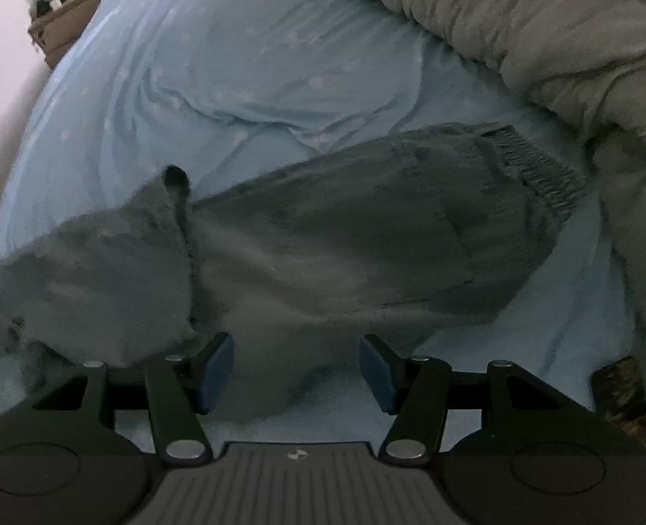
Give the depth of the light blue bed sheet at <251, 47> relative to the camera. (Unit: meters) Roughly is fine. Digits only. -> 0.58
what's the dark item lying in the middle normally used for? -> wearing as clothing
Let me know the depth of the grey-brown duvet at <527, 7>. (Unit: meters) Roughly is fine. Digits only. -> 0.32
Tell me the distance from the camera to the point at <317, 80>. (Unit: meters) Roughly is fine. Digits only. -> 0.52
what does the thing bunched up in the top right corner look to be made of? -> soft, plush fabric
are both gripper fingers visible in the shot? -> Yes, both are visible
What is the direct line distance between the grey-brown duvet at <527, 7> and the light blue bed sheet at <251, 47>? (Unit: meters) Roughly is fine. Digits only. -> 0.47
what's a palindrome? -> It's a word or phrase that reads the same forwards and backwards, like "level".
